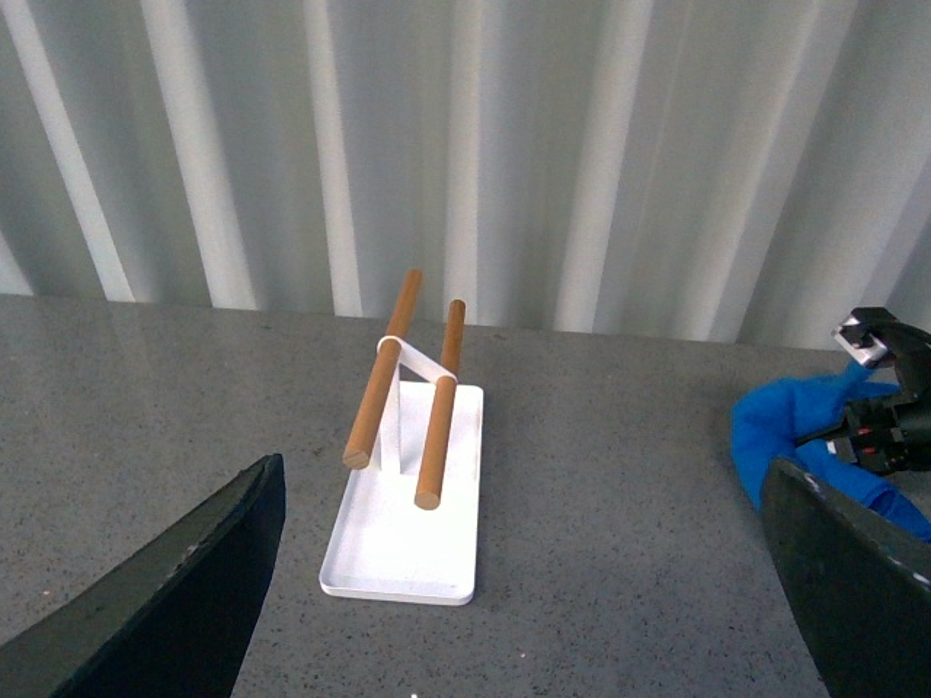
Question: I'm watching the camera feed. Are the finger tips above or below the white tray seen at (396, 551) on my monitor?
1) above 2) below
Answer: 1

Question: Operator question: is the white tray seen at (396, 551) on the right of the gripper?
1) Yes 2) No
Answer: 2

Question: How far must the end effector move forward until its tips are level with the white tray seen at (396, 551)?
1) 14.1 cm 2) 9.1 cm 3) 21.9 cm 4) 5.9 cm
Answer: 3

